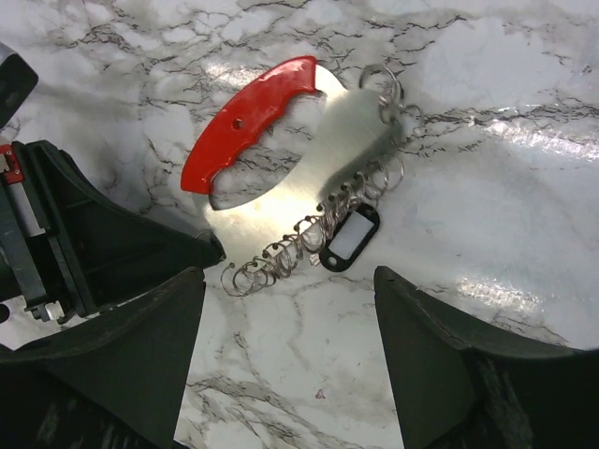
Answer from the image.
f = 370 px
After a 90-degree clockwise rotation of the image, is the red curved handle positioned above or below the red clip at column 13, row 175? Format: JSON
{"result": "below"}
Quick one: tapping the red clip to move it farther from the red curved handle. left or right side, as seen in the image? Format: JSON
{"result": "right"}
